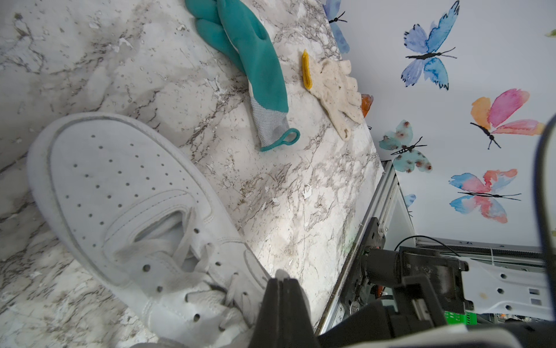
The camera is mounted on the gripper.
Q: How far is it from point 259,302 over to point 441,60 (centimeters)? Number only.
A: 54.1
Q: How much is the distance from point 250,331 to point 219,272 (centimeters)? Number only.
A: 3.4
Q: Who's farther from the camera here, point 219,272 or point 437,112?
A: point 437,112
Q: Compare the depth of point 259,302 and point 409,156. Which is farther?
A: point 409,156
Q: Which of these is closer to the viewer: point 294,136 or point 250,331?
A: point 250,331
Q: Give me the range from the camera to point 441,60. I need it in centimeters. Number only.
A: 40.4
